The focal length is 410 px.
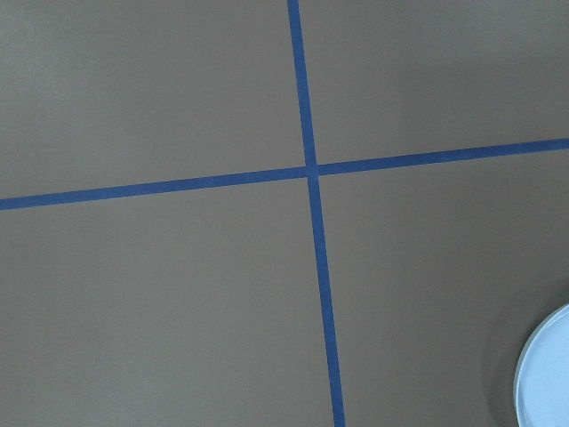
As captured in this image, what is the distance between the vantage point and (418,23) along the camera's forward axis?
36.9 centimetres

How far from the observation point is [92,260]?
368 millimetres

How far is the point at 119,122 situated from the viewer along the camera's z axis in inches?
14.53

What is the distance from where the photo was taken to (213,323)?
36.8 centimetres

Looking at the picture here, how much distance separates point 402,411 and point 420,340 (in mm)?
65

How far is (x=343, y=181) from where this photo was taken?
0.369 meters

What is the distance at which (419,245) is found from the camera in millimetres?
368

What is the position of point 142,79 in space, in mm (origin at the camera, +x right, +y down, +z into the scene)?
(-127, -122, 369)

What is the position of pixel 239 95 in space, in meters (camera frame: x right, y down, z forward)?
(-0.040, -0.107, 0.369)

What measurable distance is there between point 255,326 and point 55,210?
0.206 metres

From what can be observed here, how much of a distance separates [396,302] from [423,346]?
4.6 centimetres

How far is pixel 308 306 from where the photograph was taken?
14.48 inches

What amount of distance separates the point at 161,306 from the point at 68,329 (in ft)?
0.280

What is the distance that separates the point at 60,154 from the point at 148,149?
7.9cm

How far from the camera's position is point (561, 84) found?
0.368 metres

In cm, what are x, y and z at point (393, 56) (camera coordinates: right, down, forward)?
(9.7, -14.2, 36.9)

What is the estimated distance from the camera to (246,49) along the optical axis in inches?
14.52
